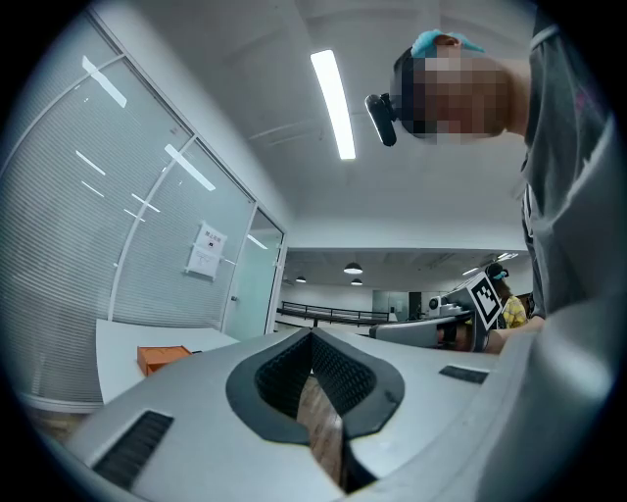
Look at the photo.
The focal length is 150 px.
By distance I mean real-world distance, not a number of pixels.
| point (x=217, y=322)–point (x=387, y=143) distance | 1.86 metres |
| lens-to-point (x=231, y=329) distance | 1.54 metres |
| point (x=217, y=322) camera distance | 1.32 metres |
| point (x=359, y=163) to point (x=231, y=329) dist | 3.30 metres |
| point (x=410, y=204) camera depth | 2.39 metres |
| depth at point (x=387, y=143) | 0.24 metres |
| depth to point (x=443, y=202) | 2.21 metres |
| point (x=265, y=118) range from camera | 1.73 metres |
